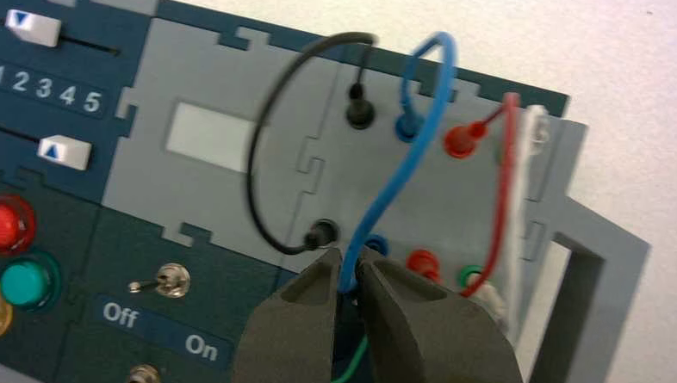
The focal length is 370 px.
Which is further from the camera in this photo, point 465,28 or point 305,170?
point 465,28

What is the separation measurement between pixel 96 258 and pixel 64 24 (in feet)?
0.405

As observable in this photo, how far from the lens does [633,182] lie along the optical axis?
23.4 centimetres

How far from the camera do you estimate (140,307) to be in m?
0.178

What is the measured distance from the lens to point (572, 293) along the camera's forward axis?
0.167 metres

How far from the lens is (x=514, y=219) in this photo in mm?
156

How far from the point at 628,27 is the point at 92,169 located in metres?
0.327

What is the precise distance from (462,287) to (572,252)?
0.062 metres

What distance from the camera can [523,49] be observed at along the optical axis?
0.243m

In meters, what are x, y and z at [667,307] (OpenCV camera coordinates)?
(0.203, 0.072, 0.230)

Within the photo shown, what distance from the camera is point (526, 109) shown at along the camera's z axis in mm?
158

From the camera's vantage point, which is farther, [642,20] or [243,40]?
[642,20]

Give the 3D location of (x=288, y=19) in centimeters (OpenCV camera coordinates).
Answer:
(-3.6, -12.4, 26.2)

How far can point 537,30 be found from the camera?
0.796 ft

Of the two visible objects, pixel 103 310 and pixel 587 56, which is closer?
pixel 103 310

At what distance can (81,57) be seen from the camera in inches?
7.26

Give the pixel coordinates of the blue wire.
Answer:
(398, 176)

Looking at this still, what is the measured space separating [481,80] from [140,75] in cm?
16.3

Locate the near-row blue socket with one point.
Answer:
[376, 244]
